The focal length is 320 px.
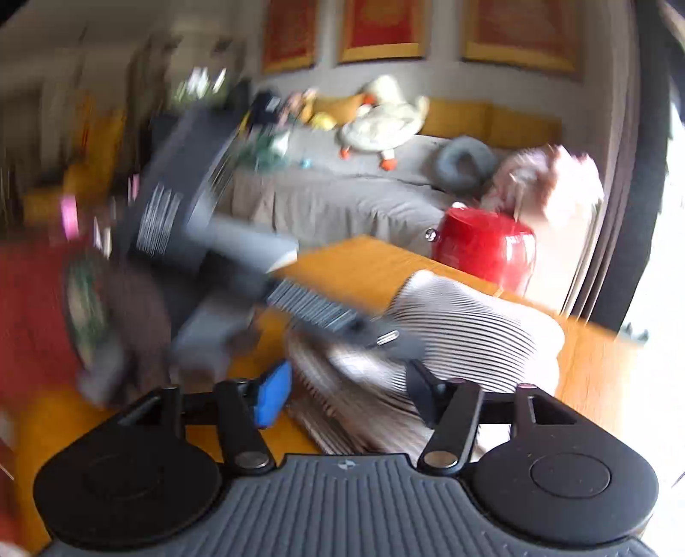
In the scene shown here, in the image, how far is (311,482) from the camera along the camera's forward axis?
1.97 inches

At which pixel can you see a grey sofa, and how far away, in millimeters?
(326, 202), 1293 millimeters

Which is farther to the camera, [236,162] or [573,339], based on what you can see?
[236,162]

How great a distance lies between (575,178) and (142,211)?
1.010 metres

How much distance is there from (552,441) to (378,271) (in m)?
0.415

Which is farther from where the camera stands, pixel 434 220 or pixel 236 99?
pixel 236 99

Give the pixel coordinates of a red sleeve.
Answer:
(30, 309)

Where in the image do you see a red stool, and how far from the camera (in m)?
(488, 249), 0.632 m

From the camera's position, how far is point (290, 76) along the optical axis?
2163mm

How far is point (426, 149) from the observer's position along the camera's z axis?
1540 mm

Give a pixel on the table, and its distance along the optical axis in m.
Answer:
(355, 262), 0.485 m

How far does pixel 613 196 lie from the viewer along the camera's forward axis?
0.756 m

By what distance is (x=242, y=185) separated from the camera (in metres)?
1.613

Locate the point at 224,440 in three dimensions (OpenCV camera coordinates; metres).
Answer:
(-0.028, 0.034, 0.064)

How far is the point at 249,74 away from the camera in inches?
94.64

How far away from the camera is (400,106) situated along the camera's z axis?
1.662m

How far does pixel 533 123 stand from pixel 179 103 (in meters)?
2.747

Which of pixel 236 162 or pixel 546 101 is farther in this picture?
pixel 236 162

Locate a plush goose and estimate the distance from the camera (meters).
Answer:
(381, 120), 1.655 meters

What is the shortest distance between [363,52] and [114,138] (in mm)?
1951

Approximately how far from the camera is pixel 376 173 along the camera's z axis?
1.749 m

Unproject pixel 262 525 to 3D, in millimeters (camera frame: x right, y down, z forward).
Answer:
(-13, 37, 39)
